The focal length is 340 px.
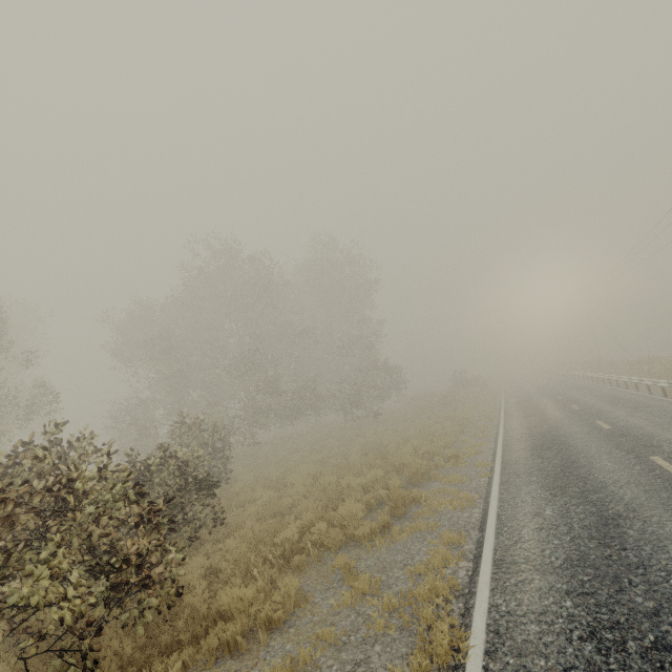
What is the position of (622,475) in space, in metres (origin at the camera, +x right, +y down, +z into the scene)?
(6.46, 3.14, 7.59)

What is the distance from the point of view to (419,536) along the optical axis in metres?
7.12

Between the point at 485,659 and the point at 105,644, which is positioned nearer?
the point at 485,659

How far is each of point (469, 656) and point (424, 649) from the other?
2.22ft

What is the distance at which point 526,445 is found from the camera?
12.1m

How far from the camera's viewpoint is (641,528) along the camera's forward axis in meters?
5.32

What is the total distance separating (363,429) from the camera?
79.4ft

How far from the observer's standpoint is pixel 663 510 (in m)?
5.72

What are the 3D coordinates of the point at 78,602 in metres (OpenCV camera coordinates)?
(-3.19, 3.30, 4.16)

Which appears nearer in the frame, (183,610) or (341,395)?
(183,610)

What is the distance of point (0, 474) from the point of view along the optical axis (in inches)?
237

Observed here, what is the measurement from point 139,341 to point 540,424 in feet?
88.7

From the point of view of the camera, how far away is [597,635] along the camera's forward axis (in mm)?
3555

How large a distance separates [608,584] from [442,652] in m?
2.36

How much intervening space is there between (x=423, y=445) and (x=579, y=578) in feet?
35.1

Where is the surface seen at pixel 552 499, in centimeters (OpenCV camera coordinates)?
(460, 347, 713)

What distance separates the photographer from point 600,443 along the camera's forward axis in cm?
1035

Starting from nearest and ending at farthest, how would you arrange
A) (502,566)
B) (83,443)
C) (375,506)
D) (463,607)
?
(463,607), (502,566), (83,443), (375,506)

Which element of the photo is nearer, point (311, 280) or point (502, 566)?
point (502, 566)

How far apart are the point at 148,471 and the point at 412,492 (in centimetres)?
688

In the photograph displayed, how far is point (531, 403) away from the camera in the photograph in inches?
898

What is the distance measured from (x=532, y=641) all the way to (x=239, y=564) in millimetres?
5358

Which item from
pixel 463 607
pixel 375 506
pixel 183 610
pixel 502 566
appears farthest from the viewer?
pixel 375 506
